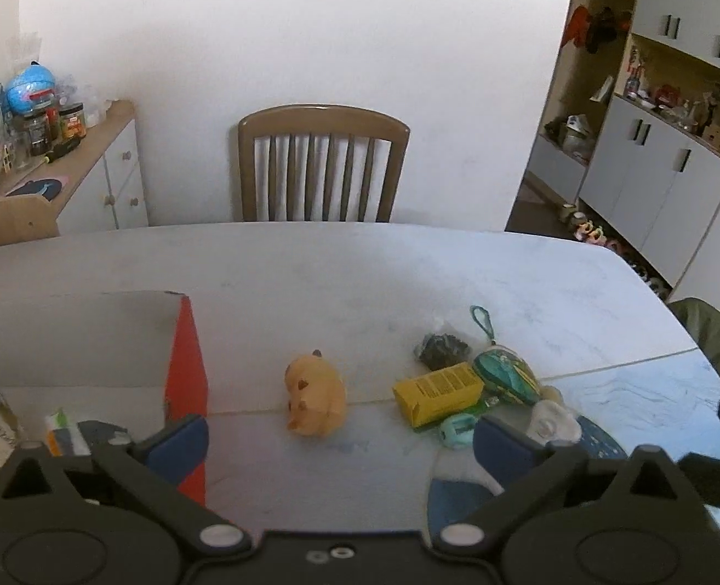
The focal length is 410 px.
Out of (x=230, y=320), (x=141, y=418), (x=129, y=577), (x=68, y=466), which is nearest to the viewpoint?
(x=129, y=577)

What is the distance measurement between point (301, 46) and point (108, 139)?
1.475ft

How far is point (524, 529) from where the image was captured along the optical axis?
0.185 feet

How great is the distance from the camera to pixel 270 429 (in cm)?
31.7

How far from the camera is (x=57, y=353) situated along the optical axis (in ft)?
0.933

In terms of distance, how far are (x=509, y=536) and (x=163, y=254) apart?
505 mm

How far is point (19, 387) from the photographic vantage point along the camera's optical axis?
0.926 ft

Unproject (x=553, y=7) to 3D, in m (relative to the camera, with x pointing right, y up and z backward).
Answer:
(0.469, 0.696, -0.729)

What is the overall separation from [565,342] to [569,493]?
1.286 feet

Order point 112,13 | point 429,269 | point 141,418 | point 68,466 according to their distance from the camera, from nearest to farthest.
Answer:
1. point 68,466
2. point 141,418
3. point 429,269
4. point 112,13

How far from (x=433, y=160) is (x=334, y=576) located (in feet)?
3.365

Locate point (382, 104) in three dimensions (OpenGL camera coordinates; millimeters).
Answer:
(54, 437, -882)

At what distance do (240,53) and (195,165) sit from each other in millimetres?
305

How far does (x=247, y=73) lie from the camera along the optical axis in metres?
0.799

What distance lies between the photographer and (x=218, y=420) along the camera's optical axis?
31.5 centimetres

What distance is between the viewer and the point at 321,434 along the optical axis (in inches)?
12.45

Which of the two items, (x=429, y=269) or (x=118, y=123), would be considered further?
(x=118, y=123)

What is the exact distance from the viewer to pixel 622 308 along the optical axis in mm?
466

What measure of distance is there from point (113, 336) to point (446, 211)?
3.080 ft

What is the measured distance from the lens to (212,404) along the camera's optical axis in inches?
12.77

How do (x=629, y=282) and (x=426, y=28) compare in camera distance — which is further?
(x=426, y=28)

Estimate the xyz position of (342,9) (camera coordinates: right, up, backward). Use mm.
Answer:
(-33, 611, -727)
